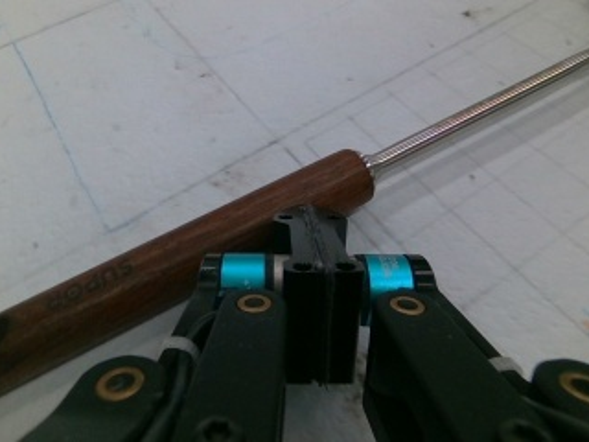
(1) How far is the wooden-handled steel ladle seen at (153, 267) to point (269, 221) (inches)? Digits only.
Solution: 1.2
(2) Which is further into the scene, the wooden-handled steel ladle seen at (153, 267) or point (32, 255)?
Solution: point (32, 255)
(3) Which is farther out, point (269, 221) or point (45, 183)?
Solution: point (45, 183)
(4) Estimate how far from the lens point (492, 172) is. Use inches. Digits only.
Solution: 5.1
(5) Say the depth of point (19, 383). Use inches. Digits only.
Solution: 3.8
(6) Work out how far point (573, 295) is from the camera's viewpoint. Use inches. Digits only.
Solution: 4.2
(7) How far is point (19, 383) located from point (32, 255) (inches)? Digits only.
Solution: 1.5
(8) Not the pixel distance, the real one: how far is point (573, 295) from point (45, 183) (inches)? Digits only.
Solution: 6.4
